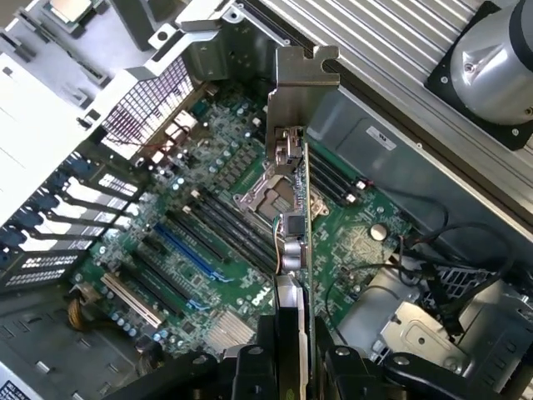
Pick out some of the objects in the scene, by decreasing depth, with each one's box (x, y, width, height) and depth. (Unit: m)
1. black cable: [404, 249, 79, 20], 0.406 m
2. silver metal cylinder: [451, 0, 82, 125], 0.399 m
3. black cable: [366, 180, 84, 48], 0.320 m
4. black cable: [136, 342, 29, 35], 0.310 m

